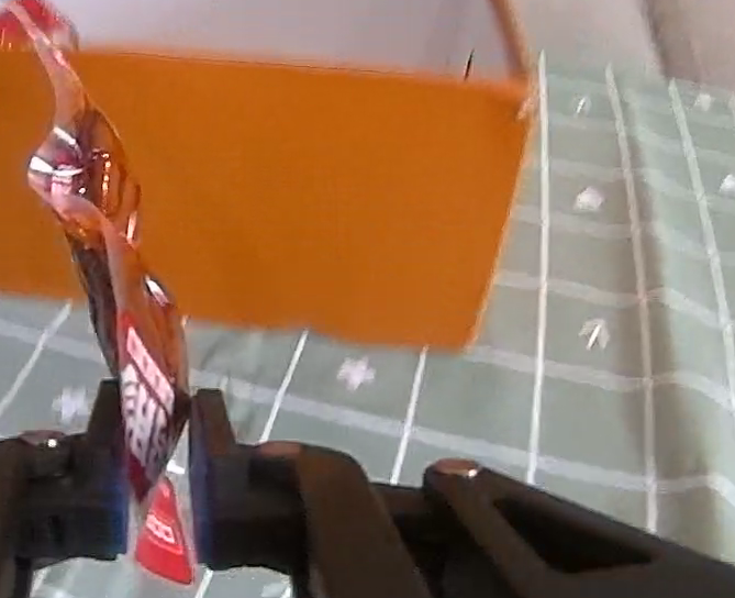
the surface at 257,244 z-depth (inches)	11.3
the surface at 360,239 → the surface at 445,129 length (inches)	2.0
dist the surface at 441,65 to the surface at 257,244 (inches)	8.7
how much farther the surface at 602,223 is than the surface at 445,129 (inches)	5.6
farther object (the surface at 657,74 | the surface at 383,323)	surface at 657,74
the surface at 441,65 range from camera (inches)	18.0
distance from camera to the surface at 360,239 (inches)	11.1
